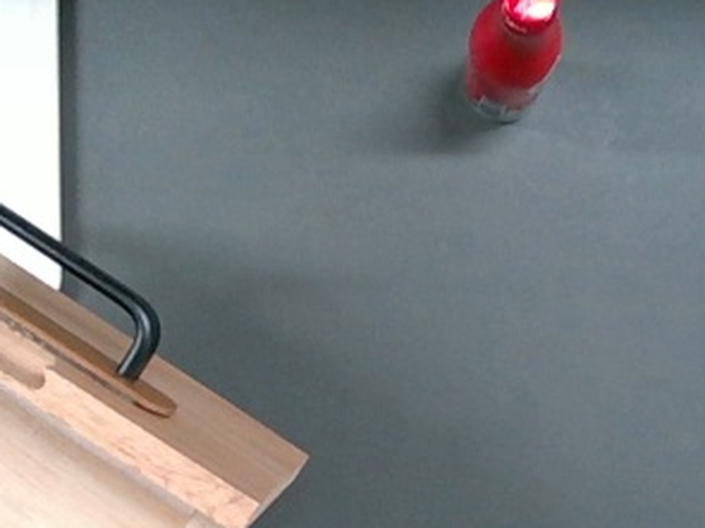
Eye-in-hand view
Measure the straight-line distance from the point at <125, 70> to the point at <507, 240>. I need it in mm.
Around 285 mm.
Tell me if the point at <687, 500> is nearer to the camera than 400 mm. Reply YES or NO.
NO
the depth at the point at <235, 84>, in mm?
648 mm or so.
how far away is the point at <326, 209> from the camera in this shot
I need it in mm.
Its depth is about 641 mm.
